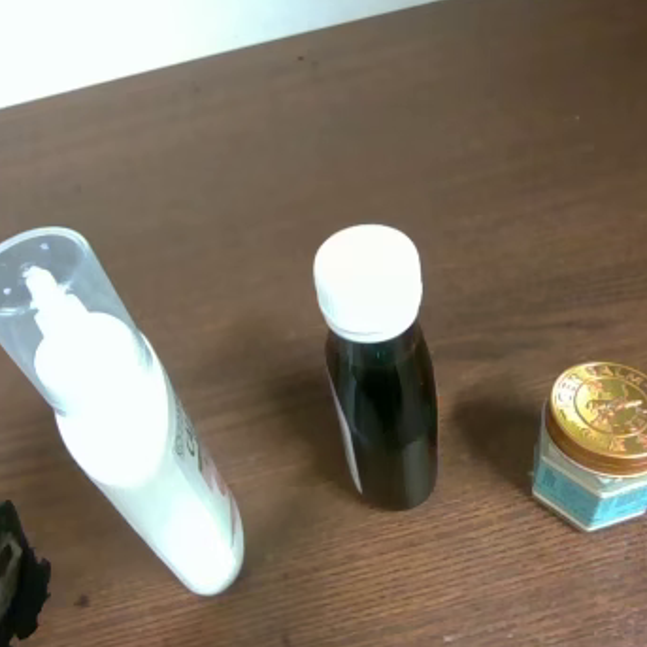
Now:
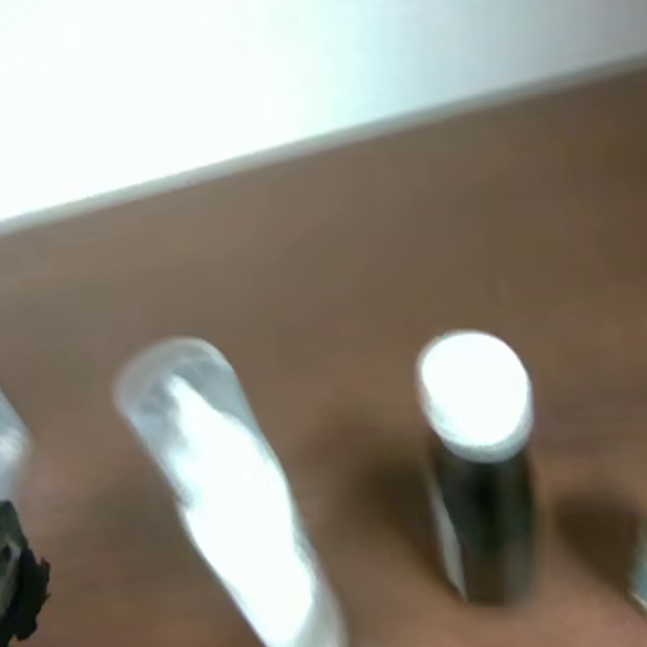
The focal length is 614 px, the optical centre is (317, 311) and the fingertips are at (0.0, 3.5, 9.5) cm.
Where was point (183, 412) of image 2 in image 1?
[37, 305]
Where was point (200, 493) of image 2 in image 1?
[66, 396]
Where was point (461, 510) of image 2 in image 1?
[358, 410]
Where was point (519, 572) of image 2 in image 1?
[420, 472]
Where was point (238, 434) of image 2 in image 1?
[107, 332]
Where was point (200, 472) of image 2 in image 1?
[63, 372]
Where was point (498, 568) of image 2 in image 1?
[399, 468]
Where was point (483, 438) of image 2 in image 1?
[382, 334]
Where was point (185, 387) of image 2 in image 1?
[44, 279]
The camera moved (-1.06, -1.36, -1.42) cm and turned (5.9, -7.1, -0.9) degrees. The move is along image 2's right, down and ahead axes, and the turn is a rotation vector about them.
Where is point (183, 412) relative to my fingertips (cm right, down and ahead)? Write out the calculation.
In image 1: (37, 305)
Lens distortion: small
Without the rotation = (37, 305) rotated by (-5.9, 7.1, 0.9) degrees = (123, 364)
Parallax in x = 123 - 183 = -60 px
Pixels from centre = 123 - 317 = -194 px
Depth = (focal length × move right - pixels from centre × move ahead) / parallax = (614 × (-1.06) - (-194) × (-1.42)) / (-60) = (-650.84 - 275.48) / (-60) = -926.32 / (-60) = 15.4 cm
Right of the camera = (x - centre x) × depth / focal length = (183 - 317) × 15.4 / 614 = -3.4 cm
Down from the camera = (y - centre y) × depth / focal length = (412 - 311) × 15.4 / 614 = 2.5 cm
From the fingertips = (right, down, depth) - fingertips = (-3.4, 2.5, 15.4) - (0.0, 3.5, 9.5) = (-3.4, -1.0, 5.9) cm
Between the fingers? no
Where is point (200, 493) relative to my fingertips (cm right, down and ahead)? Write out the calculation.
In image 1: (66, 396)
Lens distortion: small
Without the rotation = (66, 396) rotated by (-5.9, 7.1, 0.9) degrees = (145, 453)
Parallax in x = 145 - 200 = -55 px
Pixels from centre = 145 - 317 = -172 px
Depth = (focal length × move right - pixels from centre × move ahead) / parallax = (614 × (-1.06) - (-172) × (-1.42)) / (-55) = (-650.84 - 244.24) / (-55) = -895.08 / (-55) = 16.3 cm
Right of the camera = (x - centre x) × depth / focal length = (200 - 317) × 16.3 / 614 = -3.1 cm
Down from the camera = (y - centre y) × depth / focal length = (493 - 311) × 16.3 / 614 = 4.8 cm
From the fingertips = (right, down, depth) - fingertips = (-3.1, 4.8, 16.3) - (0.0, 3.5, 9.5) = (-3.1, 1.3, 6.8) cm
Between the fingers? no
